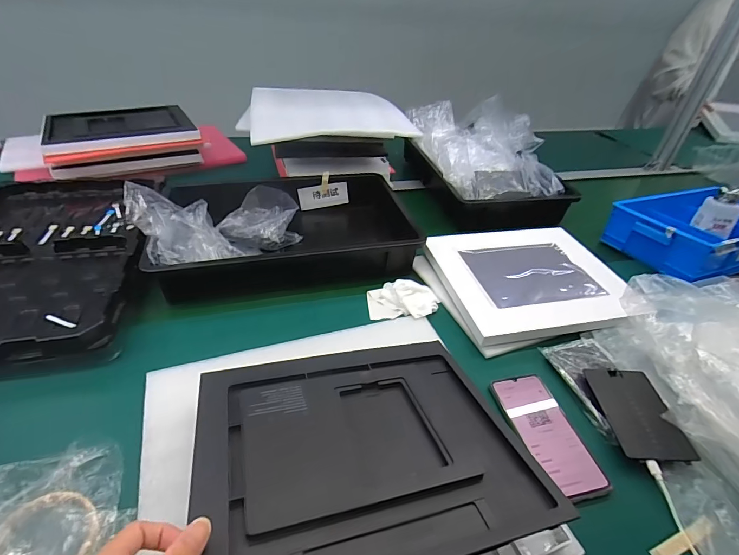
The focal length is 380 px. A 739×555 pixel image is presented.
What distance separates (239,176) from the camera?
0.963 metres

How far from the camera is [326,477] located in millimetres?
317

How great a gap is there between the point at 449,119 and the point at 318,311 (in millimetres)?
681

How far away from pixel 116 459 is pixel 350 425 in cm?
24.1

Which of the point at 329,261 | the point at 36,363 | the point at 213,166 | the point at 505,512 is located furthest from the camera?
the point at 213,166

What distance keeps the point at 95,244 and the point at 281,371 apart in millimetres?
432

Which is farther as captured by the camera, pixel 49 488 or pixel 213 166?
pixel 213 166

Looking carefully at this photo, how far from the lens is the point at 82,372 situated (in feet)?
1.504

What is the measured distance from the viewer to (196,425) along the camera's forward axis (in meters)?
0.353

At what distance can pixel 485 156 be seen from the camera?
80.6cm

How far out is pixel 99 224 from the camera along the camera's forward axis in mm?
678

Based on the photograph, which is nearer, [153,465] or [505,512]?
[505,512]

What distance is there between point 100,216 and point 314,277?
0.411 m

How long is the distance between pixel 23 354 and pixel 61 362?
0.040 m

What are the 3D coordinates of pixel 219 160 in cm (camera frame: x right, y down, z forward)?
(-37.2, -29.0, 94.2)

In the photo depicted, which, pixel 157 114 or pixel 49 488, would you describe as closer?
pixel 49 488

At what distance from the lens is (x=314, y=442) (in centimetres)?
34.5

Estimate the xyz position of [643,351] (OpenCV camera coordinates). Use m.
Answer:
(0.359, 0.097, 0.495)

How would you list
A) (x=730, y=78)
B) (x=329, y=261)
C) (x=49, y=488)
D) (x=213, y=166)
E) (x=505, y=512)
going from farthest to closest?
(x=730, y=78) → (x=213, y=166) → (x=329, y=261) → (x=49, y=488) → (x=505, y=512)

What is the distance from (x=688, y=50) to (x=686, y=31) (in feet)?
0.260

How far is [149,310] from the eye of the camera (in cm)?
56.9

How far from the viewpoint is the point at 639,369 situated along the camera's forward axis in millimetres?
496

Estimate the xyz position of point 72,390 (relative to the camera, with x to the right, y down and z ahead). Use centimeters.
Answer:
(-35.0, 13.3, 44.7)
